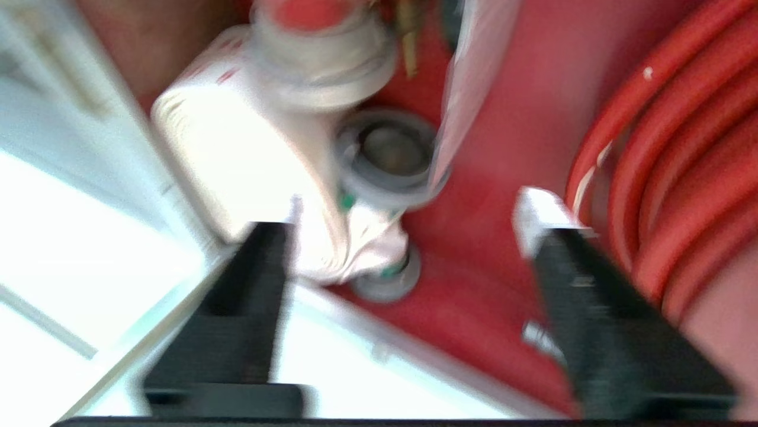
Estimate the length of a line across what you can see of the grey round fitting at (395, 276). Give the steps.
True span ≈ 9.7 cm
Edge pixels: (362, 298), (420, 261)
Span in the image = √((420 - 362)² + (298 - 261)²) = 69 px
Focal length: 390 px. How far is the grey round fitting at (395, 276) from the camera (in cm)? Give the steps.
Depth = focal length × true span / span in the image = 390 × 9.7 / 69 = 54.8 cm
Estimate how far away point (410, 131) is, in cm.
36.8
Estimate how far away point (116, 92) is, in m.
0.311
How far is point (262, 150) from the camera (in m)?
0.326
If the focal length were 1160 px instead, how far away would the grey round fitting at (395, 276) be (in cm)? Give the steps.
Depth = focal length × true span / span in the image = 1160 × 9.7 / 69 = 163.1 cm
